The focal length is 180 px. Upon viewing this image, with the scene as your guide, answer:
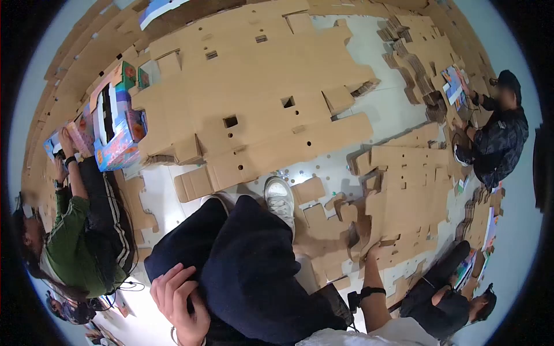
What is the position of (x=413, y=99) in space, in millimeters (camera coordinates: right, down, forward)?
(722, -367, 679)

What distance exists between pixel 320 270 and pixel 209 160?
65.5cm

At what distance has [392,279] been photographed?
28.55 inches

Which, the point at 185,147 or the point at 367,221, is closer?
the point at 185,147

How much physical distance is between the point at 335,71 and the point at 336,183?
421 mm

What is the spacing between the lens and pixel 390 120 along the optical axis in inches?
27.80

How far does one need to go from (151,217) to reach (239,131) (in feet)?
1.95

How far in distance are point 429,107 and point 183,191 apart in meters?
1.22

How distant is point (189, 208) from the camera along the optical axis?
0.66 meters

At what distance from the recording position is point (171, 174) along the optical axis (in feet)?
2.10

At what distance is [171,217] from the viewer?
0.65 meters

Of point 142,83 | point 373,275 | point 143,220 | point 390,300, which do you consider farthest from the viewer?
point 390,300

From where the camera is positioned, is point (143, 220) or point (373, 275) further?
point (143, 220)

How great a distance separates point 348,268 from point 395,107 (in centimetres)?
83.3

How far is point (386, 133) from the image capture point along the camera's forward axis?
700 mm

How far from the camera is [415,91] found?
64.0 cm

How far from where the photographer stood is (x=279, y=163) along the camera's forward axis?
0.48m

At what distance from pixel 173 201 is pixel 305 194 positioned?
0.54m

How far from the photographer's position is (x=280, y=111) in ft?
1.61

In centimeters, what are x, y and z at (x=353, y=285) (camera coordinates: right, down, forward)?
(37.0, 57.3, 67.0)

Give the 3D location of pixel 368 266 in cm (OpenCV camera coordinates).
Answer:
(30.7, 33.2, 47.7)

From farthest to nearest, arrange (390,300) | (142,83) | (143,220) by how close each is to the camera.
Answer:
(390,300) → (143,220) → (142,83)

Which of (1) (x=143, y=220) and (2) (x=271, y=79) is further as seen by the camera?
(1) (x=143, y=220)
